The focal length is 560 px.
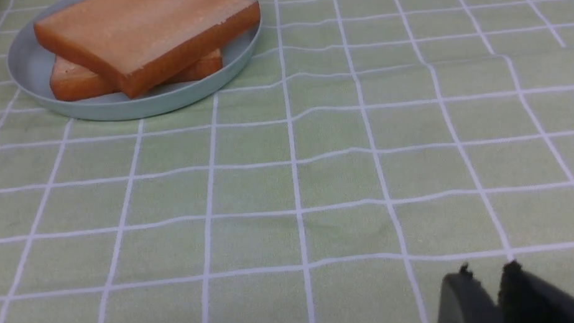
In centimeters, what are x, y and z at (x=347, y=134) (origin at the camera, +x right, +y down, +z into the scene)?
(3.5, -1.6, 33.4)

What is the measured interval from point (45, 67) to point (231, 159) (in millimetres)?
183

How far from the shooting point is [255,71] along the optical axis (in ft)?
1.292

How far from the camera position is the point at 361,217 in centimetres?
28.6

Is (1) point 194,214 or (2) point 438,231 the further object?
(1) point 194,214

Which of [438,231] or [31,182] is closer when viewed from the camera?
[438,231]

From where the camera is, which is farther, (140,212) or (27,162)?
(27,162)

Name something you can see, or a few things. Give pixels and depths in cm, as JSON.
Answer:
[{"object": "bread", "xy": [147, 25], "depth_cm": 38.6}]

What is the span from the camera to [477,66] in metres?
0.372

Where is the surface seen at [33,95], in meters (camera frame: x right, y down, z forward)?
(-0.168, -0.044, 0.370)

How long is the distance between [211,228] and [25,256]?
9.6 centimetres

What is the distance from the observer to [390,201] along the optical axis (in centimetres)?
29.2

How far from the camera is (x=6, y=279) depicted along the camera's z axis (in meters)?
0.275

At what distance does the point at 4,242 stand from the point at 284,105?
18.1 cm

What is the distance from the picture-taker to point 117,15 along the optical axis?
397 mm

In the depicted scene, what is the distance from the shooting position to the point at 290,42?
1.374 ft

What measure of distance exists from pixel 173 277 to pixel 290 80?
16.8cm

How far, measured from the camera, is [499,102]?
34.3 centimetres
